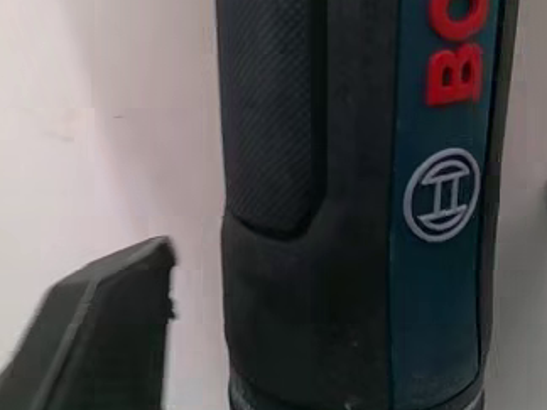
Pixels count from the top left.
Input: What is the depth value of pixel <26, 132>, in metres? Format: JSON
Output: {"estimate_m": 0.124}
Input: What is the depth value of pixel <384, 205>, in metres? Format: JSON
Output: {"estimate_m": 0.078}
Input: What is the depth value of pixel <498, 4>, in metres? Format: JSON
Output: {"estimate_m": 0.074}
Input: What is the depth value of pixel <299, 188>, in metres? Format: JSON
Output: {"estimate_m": 0.080}
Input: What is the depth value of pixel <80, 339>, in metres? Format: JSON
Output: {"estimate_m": 0.075}
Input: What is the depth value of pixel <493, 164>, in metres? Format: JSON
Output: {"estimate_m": 0.082}
